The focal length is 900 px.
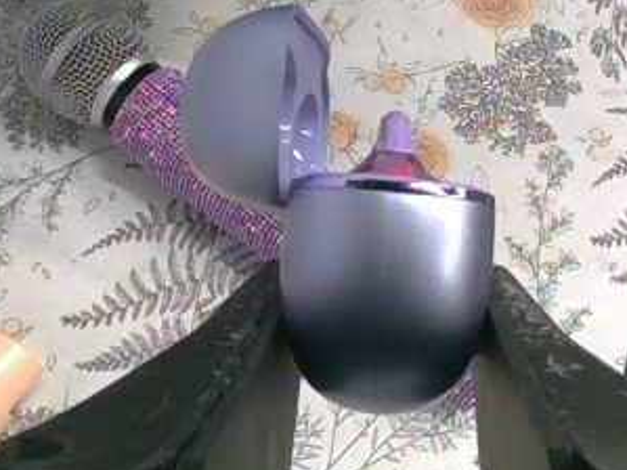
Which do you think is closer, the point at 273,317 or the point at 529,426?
the point at 529,426

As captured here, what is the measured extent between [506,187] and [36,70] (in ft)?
0.686

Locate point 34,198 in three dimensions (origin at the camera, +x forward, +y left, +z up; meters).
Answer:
(0.391, 0.116, 0.016)

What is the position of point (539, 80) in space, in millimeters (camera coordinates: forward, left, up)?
(435, -113, 76)

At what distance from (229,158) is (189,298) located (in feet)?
0.889

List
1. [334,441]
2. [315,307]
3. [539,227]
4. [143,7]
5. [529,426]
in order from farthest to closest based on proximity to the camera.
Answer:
1. [143,7]
2. [539,227]
3. [334,441]
4. [315,307]
5. [529,426]

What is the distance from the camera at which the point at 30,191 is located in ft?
1.286

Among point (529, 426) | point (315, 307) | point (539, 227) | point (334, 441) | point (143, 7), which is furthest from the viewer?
point (143, 7)

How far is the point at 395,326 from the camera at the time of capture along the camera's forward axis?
0.107 meters

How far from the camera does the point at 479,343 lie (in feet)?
0.401

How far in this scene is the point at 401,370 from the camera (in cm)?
10.9

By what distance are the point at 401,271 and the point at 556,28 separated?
0.379 metres

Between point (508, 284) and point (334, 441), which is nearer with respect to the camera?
point (508, 284)

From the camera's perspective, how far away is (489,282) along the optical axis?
0.383 feet

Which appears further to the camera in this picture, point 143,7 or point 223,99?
point 143,7

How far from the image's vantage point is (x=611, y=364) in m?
0.383

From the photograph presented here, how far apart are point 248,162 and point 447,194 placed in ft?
0.083

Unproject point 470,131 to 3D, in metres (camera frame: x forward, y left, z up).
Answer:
(0.422, -0.075, 0.049)

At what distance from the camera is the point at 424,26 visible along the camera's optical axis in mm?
442

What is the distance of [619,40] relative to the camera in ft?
1.476

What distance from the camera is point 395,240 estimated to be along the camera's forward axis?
105 mm

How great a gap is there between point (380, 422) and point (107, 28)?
0.635ft
